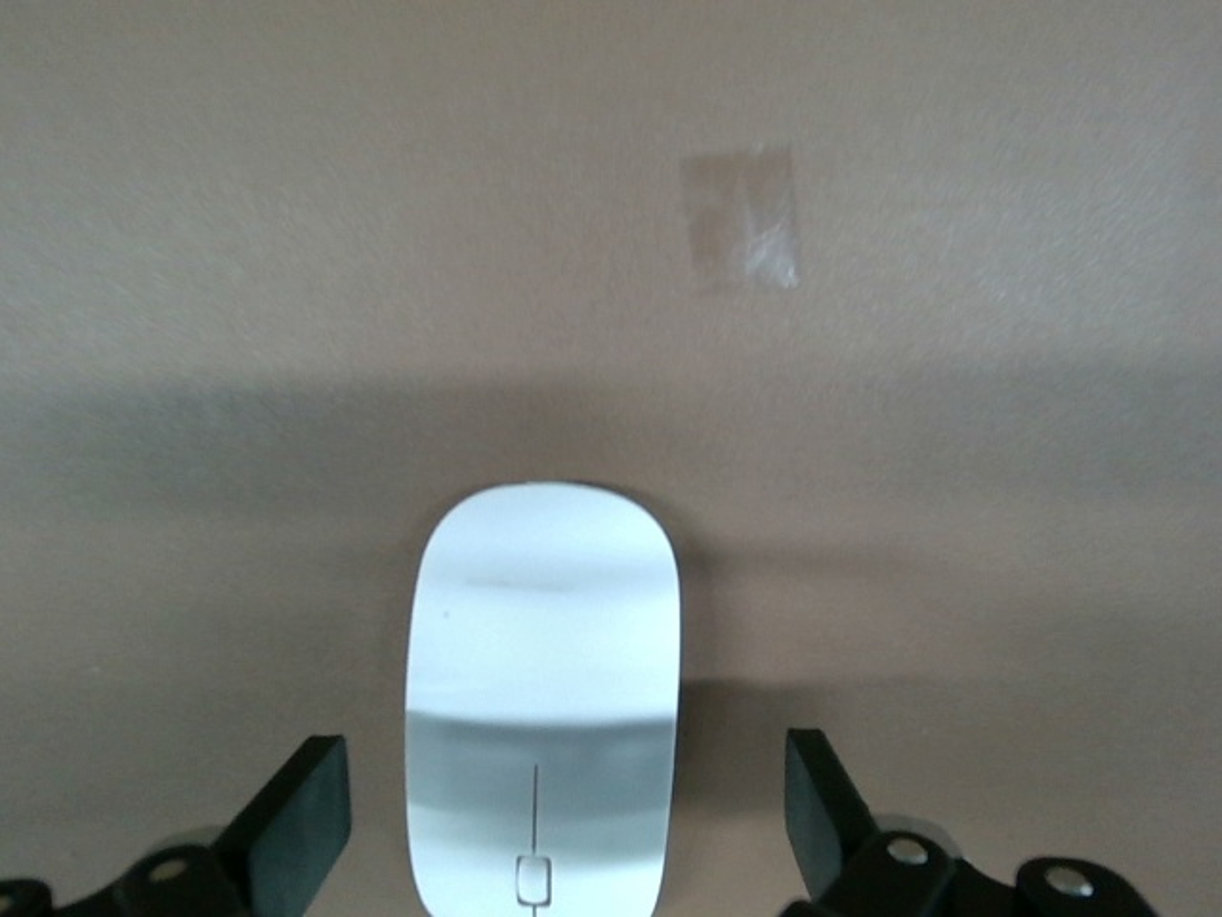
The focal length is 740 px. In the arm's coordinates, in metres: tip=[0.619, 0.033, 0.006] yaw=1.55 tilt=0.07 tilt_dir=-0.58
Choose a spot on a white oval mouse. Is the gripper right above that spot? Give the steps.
White oval mouse: pixel (545, 709)
Spot straight below the gripper: (570, 746)
Gap right in the picture ≈ -0.005 m
Gap up in the picture ≈ 0.010 m
Picture right, in the arm's axes = (cos(yaw), sin(yaw)) = (cos(1.55), sin(1.55)) = (0.021, 1.000)
Picture up, in the arm's axes = (-sin(yaw), cos(yaw)) = (-1.000, 0.021)
Move = gap right × picture right + gap up × picture up = -0.005 × (0.021, 1.000) + 0.010 × (-1.000, 0.021) = (-0.010, -0.005) m
Goal = tip + move = (0.619, 0.033) + (-0.010, -0.005) = (0.609, 0.028) m
Distance to move = √((-0.010)² + (-0.005)²) = 0.011 m
Lined up (within 0.02 m)? 0.011 < 0.02, so yes
